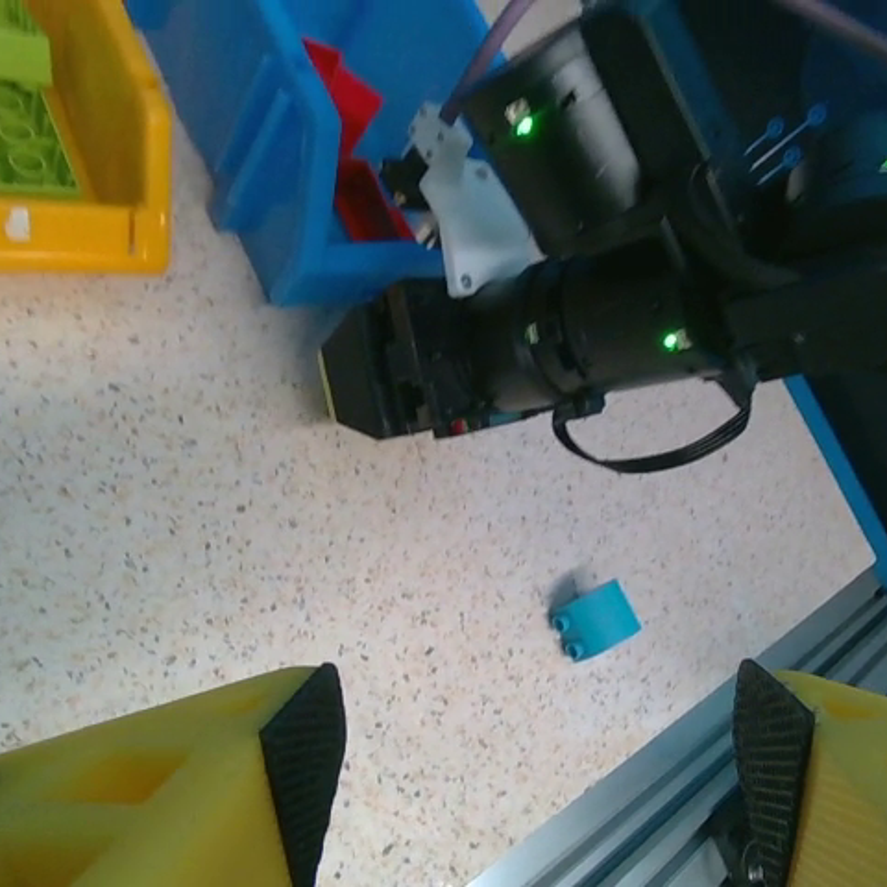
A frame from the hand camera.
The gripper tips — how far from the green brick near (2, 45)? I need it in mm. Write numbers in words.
three hundred sixty-two millimetres
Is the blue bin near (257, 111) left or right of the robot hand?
left
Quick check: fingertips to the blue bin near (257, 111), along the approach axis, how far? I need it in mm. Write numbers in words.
two hundred eighty-four millimetres
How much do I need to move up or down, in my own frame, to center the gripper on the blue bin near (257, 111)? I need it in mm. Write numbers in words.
up by fifty-nine millimetres
